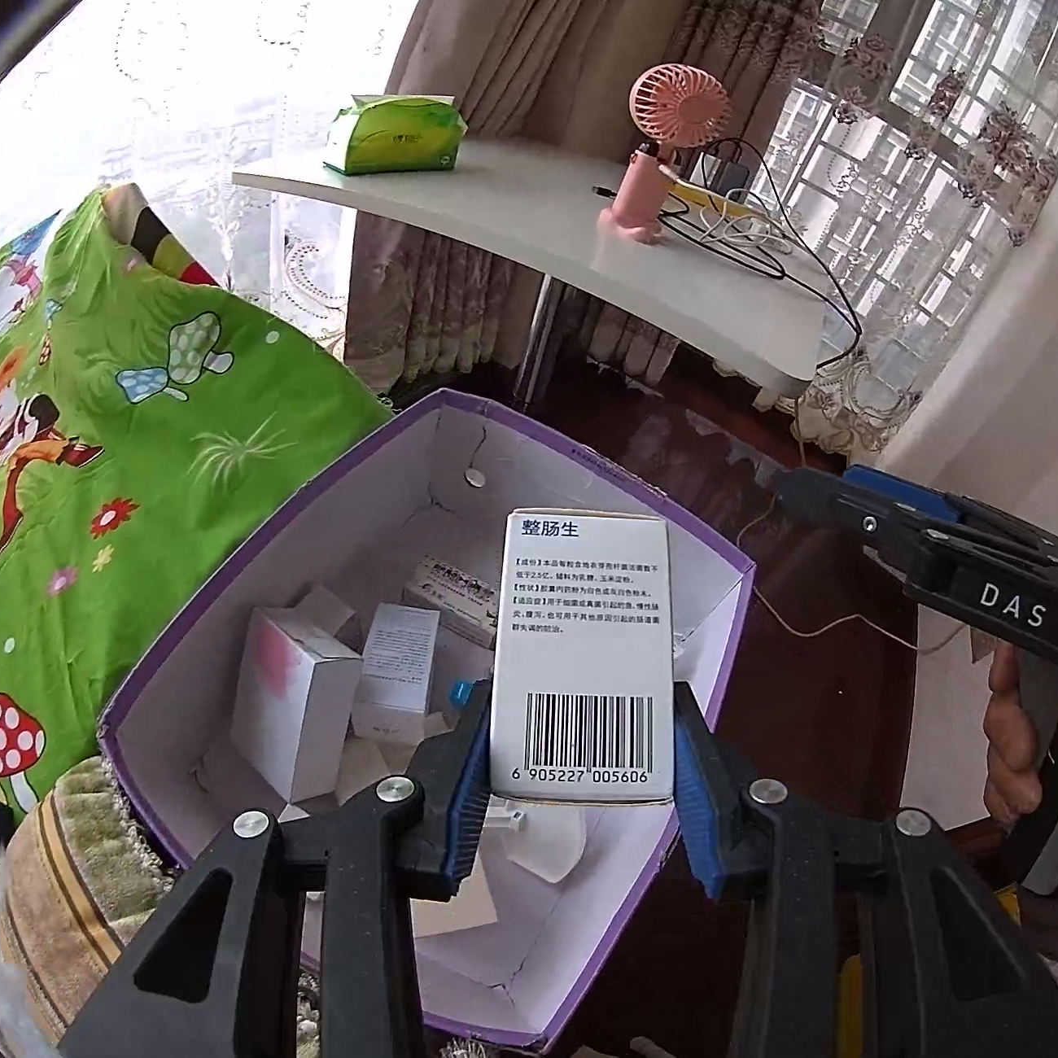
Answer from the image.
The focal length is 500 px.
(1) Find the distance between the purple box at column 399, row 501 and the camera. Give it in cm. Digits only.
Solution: 35.4
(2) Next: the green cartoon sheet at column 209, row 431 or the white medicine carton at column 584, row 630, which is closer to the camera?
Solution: white medicine carton
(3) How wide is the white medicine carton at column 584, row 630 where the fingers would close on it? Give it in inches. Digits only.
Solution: 1.5
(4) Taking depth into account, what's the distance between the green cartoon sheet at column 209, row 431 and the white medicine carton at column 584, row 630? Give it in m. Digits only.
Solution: 0.273
